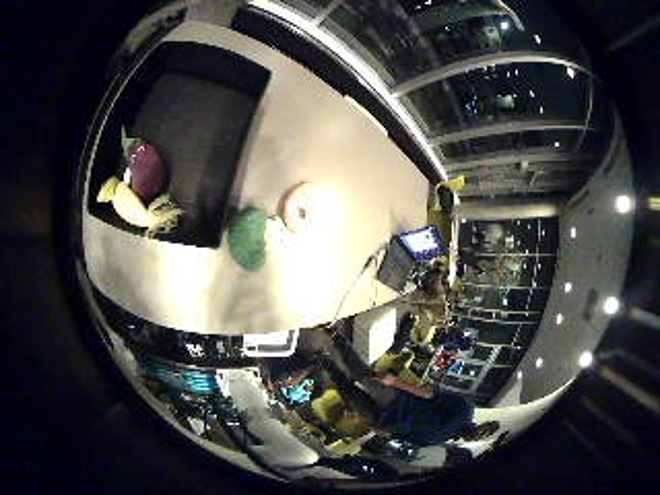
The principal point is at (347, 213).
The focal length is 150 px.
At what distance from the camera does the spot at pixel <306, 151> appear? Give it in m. 0.49
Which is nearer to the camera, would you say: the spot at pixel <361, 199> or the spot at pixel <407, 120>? spot at pixel <361, 199>
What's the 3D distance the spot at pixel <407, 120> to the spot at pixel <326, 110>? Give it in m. 1.75
